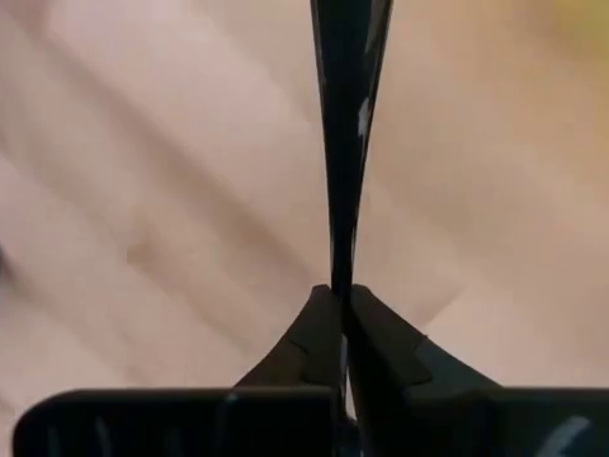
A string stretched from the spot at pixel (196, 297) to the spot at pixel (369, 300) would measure 9.2 centimetres.
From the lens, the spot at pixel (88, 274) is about 16.7 centimetres away.
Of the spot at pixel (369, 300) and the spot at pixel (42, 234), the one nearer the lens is the spot at pixel (369, 300).
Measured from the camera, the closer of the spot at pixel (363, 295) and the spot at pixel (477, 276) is the spot at pixel (363, 295).
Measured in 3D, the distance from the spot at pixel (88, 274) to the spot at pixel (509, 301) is 16.7 centimetres.
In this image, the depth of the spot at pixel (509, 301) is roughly 15.4 centimetres.
